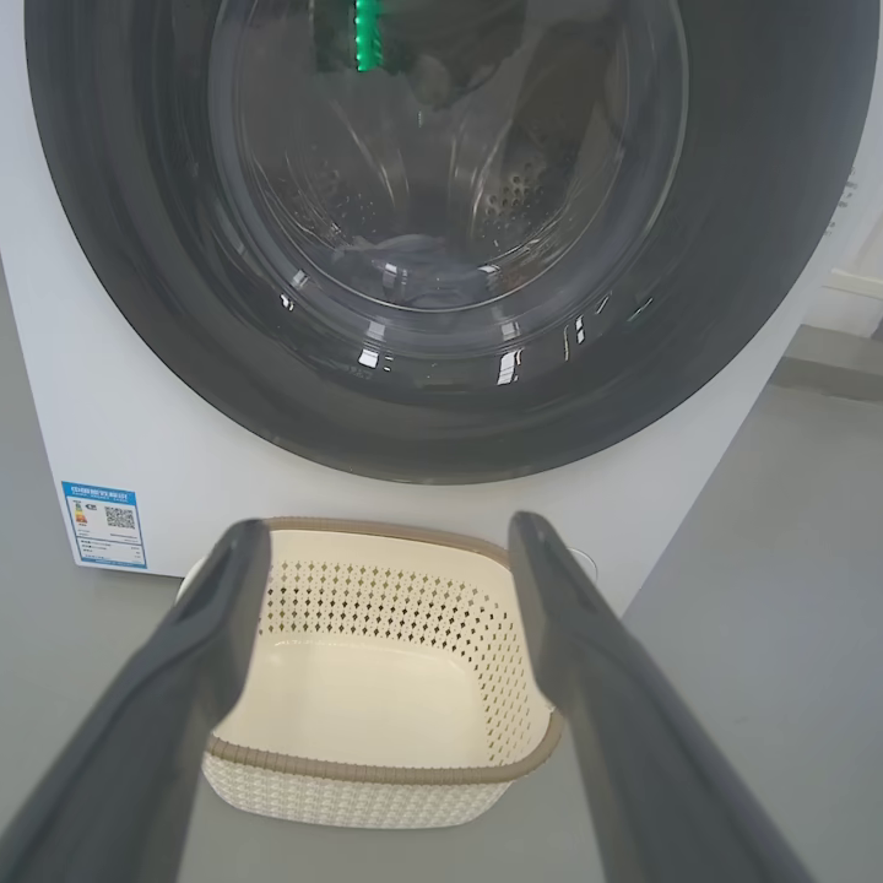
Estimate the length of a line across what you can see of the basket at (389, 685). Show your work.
Real size ≈ 22.1 cm
Opposite edges: (371, 827), (411, 528)
Size in the image = √((411 − 371)² + (827 − 528)²) = 302 px
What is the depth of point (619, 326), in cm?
39.5
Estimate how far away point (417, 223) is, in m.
0.407
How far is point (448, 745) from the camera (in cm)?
50.0
